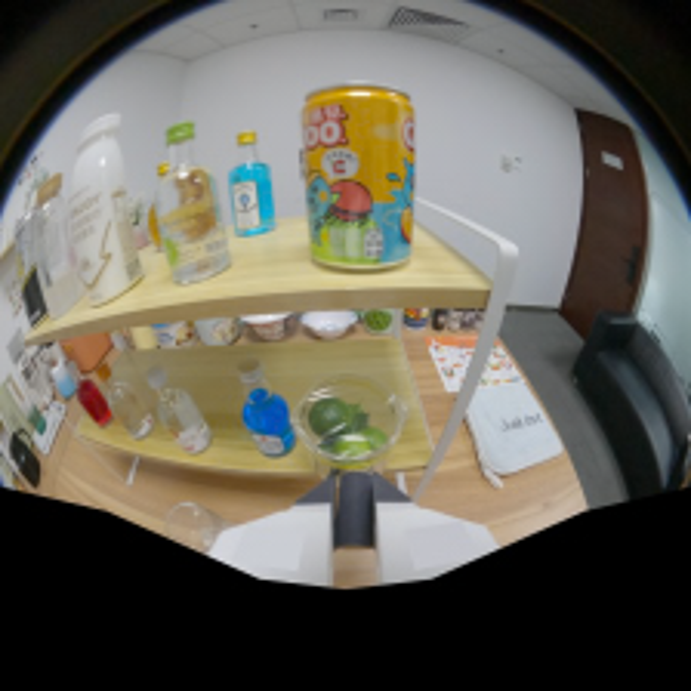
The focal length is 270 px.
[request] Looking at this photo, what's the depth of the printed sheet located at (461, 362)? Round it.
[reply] Around 57 centimeters.
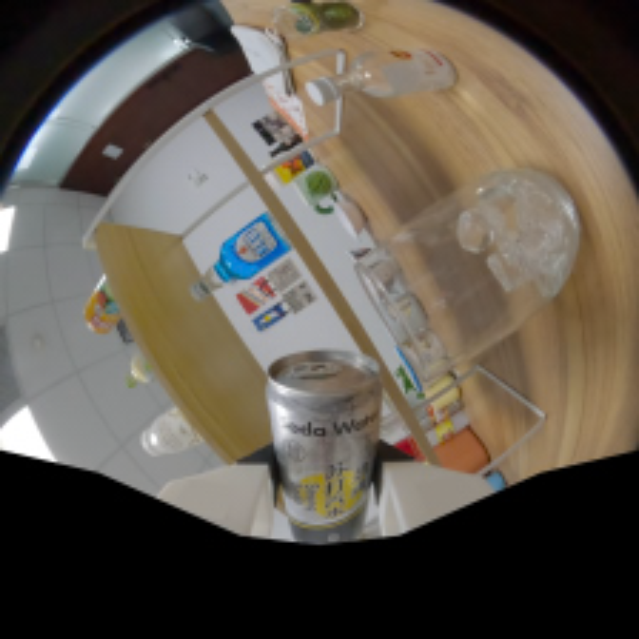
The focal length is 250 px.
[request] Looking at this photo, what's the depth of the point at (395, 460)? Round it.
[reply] Around 10 centimeters.
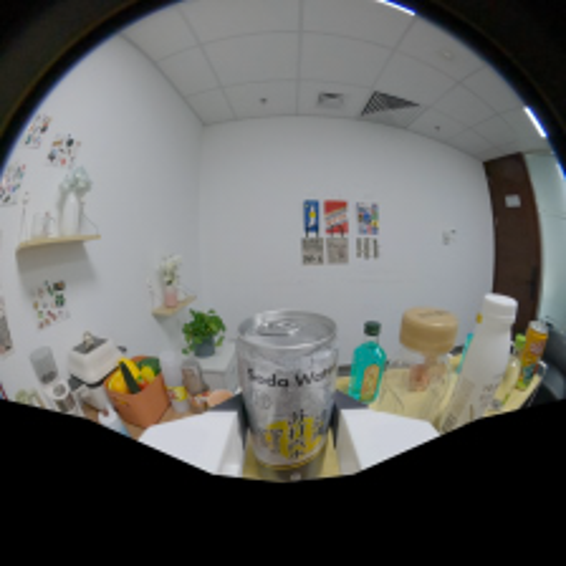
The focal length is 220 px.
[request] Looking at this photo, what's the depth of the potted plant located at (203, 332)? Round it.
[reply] Around 126 centimeters.
